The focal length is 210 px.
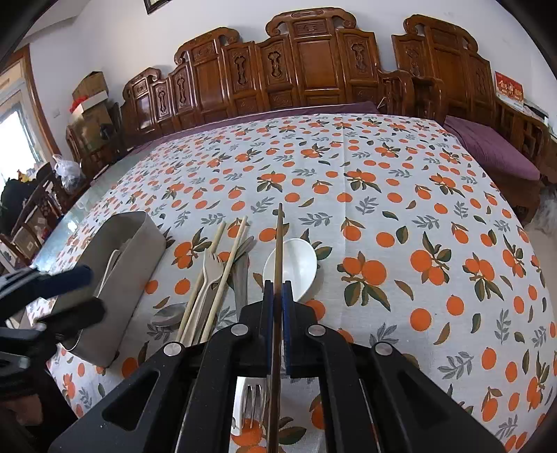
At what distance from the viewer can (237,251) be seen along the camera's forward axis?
23.7 cm

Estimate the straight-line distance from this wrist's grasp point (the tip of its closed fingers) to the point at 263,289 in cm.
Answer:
7.0

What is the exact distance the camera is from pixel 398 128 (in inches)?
16.16

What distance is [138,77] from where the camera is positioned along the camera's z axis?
1.138m

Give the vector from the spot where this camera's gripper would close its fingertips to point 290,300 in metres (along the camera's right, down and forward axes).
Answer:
(0.005, -0.005, -0.028)

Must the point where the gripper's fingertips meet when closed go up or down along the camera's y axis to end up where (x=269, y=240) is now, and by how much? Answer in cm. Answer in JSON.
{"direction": "up", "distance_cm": 3.0}

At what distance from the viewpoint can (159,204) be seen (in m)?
0.363

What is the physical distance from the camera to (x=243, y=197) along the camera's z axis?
31.1 cm

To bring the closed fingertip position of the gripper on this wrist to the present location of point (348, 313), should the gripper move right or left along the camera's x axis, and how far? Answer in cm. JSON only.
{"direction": "right", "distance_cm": 5.8}

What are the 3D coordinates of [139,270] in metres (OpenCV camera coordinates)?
(-0.166, 0.042, 0.218)

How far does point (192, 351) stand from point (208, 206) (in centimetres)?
27.0

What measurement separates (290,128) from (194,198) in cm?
30.6

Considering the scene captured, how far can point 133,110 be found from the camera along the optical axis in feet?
4.421

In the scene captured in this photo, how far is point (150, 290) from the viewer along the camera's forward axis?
8.70 inches

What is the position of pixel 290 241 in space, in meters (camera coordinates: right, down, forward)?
(0.013, 0.006, 0.212)

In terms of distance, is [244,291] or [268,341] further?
[244,291]

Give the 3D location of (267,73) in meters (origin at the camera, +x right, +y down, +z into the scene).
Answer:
(-0.057, -0.952, 1.001)

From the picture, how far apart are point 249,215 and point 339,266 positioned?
0.136 metres

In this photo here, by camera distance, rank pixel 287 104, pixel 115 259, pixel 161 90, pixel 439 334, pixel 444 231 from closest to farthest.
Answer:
pixel 439 334
pixel 444 231
pixel 115 259
pixel 287 104
pixel 161 90

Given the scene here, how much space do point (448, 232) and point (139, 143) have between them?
2.148 m

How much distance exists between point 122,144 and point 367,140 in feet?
6.845

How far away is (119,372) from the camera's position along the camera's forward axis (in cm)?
14.7

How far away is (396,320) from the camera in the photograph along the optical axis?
14.8 centimetres

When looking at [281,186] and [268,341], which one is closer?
[268,341]

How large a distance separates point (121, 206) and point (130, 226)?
20.3 centimetres

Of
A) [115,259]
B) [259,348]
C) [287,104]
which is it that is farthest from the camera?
[287,104]

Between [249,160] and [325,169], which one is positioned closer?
[325,169]
